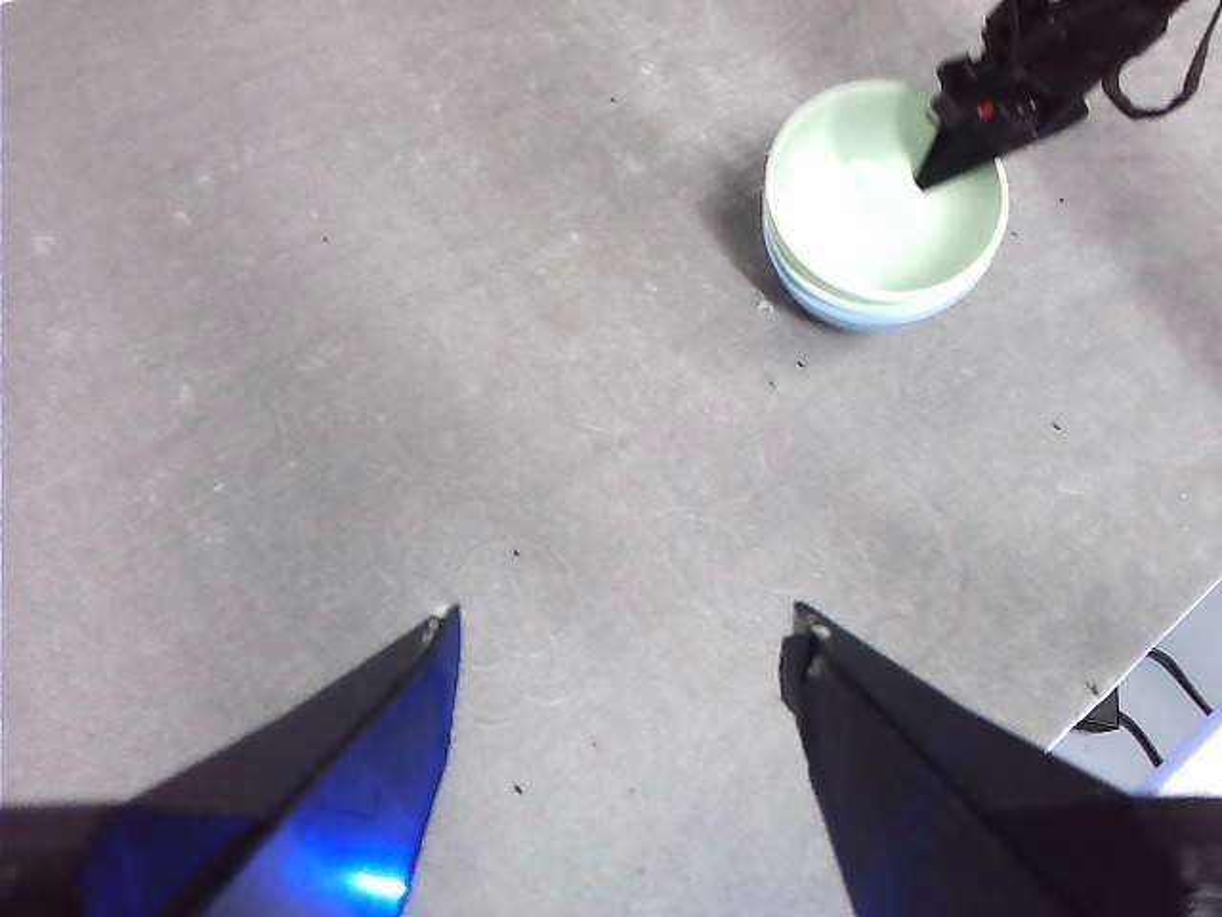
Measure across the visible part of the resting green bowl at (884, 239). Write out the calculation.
True size ≈ 14.2 cm
Opposite edges: (778, 137), (992, 255)
Size in pixels = √((992 − 778)² + (255 − 137)²) = 244 px
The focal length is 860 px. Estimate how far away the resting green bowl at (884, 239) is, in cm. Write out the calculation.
Distance from the camera = focal length × true size / size in pixels = 860 × 14.2 / 244 = 50.0 cm
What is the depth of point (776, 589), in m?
0.49
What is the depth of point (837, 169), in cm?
54.0
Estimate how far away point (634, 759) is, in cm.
44.4
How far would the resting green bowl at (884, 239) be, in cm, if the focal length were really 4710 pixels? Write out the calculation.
Distance from the camera = focal length × true size / size in pixels = 4710 × 14.2 / 244 = 274.1 cm
